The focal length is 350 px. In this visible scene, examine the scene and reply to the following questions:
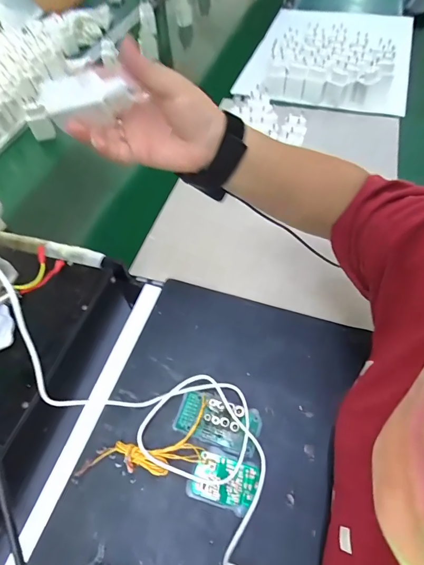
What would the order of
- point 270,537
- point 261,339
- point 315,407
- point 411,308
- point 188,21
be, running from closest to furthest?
point 411,308, point 270,537, point 315,407, point 261,339, point 188,21

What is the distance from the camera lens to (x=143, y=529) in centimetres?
31.7

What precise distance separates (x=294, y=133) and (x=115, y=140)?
0.351m

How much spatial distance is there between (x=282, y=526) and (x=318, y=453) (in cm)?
7.2

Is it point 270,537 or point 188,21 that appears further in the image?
point 188,21

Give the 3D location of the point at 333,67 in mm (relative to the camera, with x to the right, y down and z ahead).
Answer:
(224, -399, 652)

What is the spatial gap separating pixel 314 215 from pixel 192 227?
0.492 ft

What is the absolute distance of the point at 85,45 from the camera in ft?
3.134

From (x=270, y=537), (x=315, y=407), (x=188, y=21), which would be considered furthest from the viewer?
(x=188, y=21)

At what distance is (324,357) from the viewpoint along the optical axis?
1.312 ft

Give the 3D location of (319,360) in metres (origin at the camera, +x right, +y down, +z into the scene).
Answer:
(0.121, 0.088, 0.399)

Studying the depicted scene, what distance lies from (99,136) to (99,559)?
36.0 cm

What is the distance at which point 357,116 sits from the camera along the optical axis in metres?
0.717

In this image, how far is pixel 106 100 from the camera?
28.0 centimetres

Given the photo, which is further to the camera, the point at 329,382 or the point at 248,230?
the point at 248,230

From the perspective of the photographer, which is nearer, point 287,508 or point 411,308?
point 411,308

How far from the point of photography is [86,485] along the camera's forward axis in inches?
13.29

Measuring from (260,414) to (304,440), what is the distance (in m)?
0.049

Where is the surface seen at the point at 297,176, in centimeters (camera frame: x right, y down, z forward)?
(8.2, -10.1, 33.8)

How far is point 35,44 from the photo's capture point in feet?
2.669

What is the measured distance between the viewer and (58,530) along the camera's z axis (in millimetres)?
318

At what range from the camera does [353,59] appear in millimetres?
653

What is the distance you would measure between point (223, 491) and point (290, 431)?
0.285ft
